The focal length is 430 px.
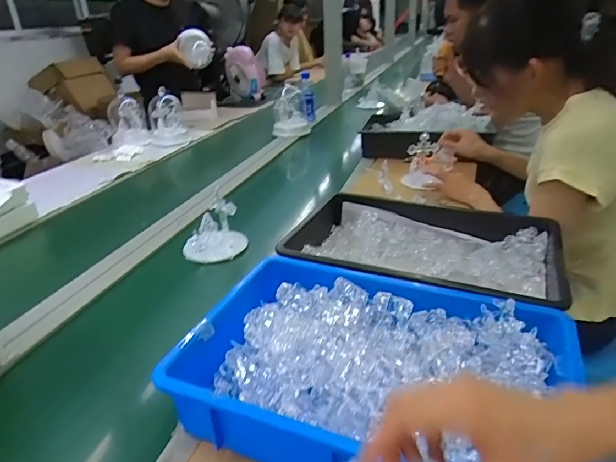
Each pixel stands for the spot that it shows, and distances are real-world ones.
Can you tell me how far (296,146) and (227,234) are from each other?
943mm

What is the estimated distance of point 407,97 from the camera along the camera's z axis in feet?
5.367

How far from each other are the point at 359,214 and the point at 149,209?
1206 millimetres

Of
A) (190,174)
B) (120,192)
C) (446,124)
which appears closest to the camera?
(446,124)

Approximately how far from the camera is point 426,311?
21.51 inches

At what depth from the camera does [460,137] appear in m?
1.107

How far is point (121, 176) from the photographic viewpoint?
1.394 meters

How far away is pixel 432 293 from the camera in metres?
0.566

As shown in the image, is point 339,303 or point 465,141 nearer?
point 339,303

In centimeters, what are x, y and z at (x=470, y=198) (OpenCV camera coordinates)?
(38.1, -7.5, 101.5)

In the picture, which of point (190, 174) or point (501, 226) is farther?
point (190, 174)

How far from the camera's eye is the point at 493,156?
43.42 inches

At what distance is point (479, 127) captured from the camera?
141.8cm

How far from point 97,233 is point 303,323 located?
0.990 meters

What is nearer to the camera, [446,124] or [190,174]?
[446,124]

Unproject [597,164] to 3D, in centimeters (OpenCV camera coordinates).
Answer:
(47.3, -10.9, 70.8)

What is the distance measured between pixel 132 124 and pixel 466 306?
1.592 meters

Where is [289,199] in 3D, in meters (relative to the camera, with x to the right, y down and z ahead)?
(-0.089, -0.148, 2.026)

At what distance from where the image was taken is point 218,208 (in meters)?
0.920

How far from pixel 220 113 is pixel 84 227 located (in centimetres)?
129.5

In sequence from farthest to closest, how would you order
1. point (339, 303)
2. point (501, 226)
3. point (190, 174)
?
point (190, 174) > point (501, 226) > point (339, 303)

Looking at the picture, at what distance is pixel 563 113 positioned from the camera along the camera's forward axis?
72.7 cm

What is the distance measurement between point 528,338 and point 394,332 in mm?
150
